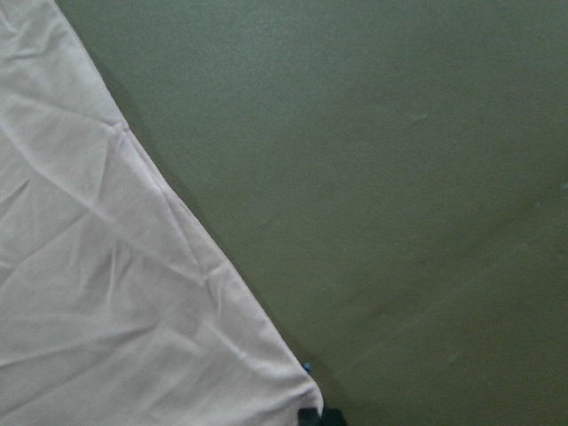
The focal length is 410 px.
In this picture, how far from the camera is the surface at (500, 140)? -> About 6.1 in
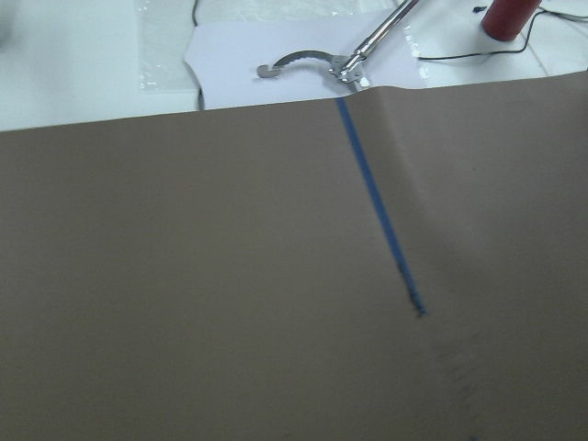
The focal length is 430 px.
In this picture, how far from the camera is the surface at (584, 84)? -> About 21.2 in
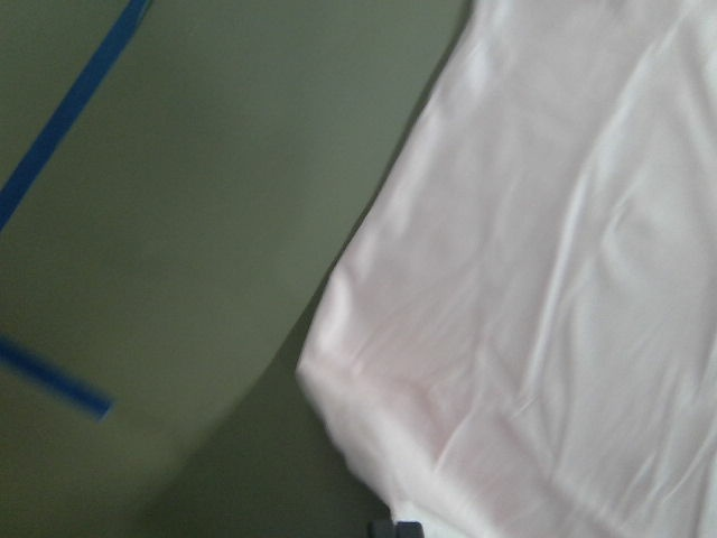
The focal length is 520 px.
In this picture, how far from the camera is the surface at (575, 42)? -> About 11.2 in
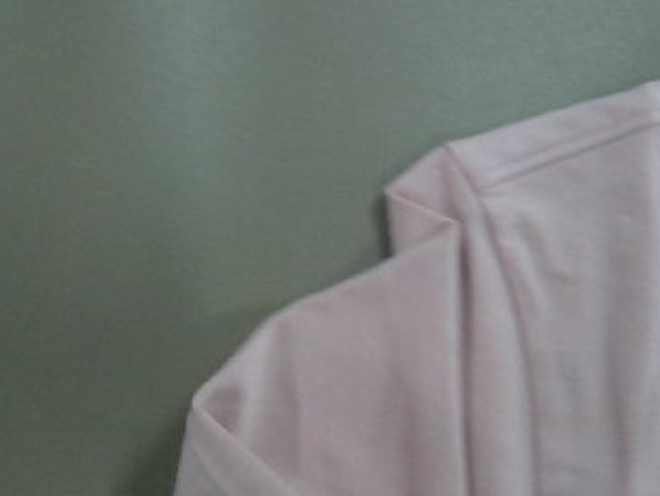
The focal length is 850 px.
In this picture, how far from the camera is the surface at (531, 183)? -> About 9.9 in
